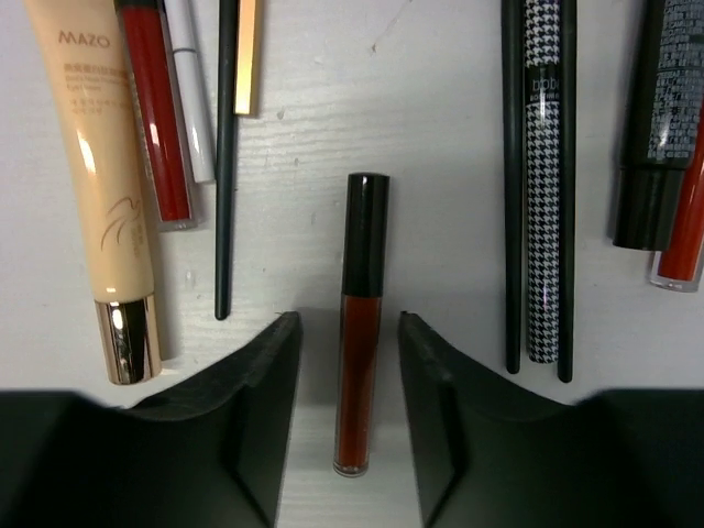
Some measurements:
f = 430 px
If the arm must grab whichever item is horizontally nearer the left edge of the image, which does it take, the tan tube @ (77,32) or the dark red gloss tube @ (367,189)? the tan tube
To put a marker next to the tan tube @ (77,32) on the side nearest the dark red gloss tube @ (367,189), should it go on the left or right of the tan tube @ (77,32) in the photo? right
